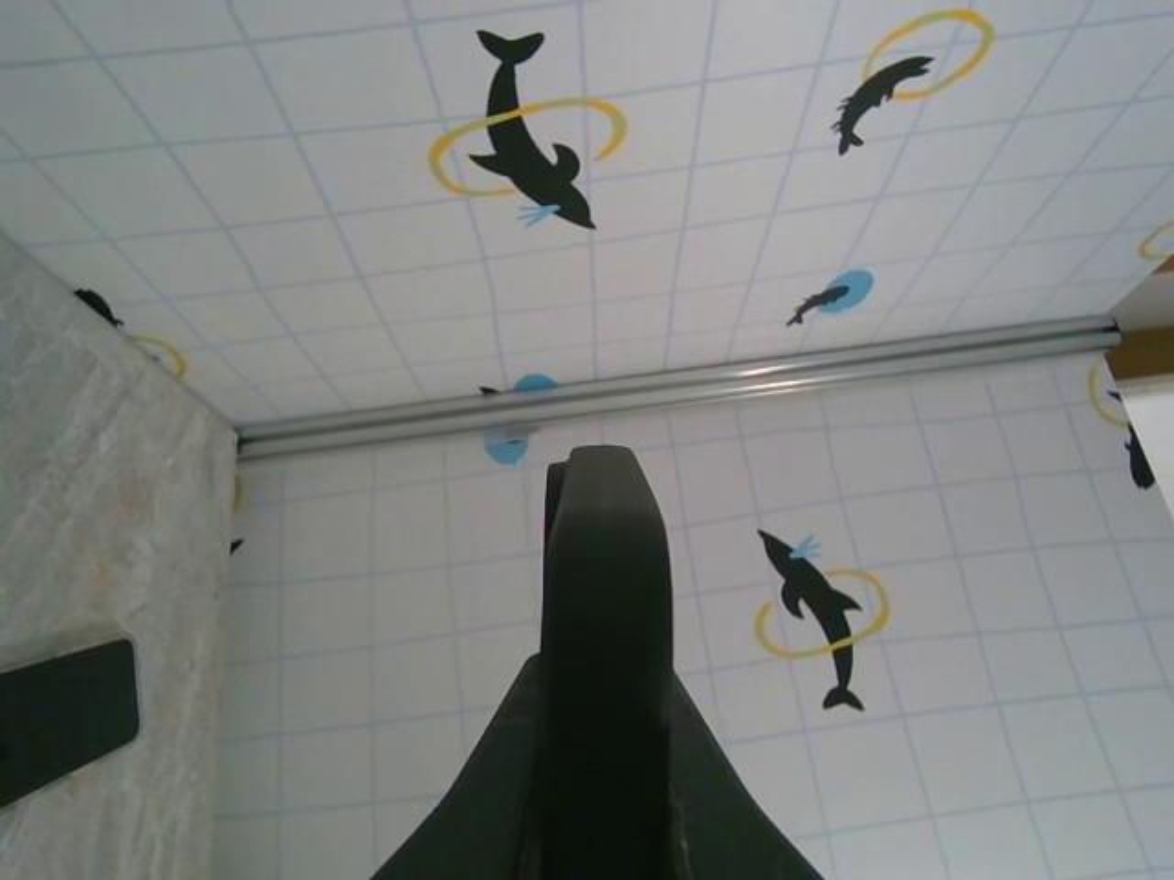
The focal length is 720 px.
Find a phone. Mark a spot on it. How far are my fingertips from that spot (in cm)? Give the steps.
Where the fingertips would meet: at (595, 690), depth ≈ 9.6 cm
Phone: at (66, 706), depth ≈ 42.6 cm
Forward = object depth - fingertip depth = 42.6 - 9.6 = 33.0 cm
Right of the fingertips ≈ -31.2 cm
Down from the fingertips ≈ 12.5 cm
Straight-line distance = √(forward² + right² + down²) = √(33.0² + (-31.2)² + 12.5²) = 47.1 cm
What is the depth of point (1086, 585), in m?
0.709
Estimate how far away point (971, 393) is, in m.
0.785
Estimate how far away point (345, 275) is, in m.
0.558
